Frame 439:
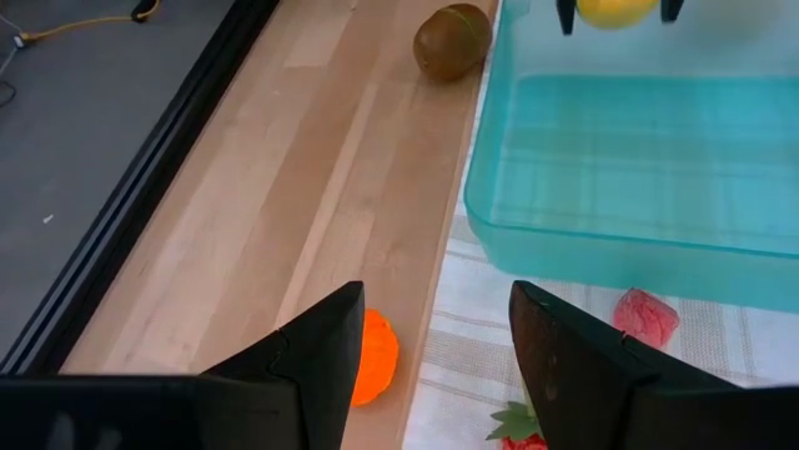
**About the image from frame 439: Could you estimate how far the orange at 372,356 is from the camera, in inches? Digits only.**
8.0

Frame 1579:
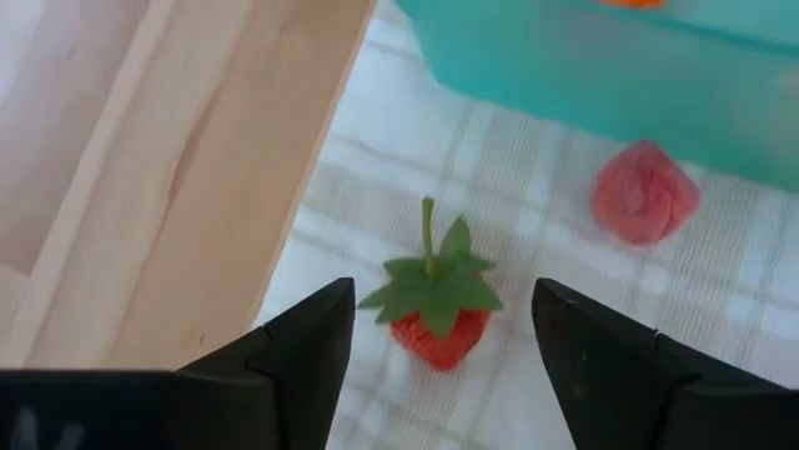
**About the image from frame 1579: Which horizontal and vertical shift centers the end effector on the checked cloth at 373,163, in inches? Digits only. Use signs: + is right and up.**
(-0.8, +1.1)

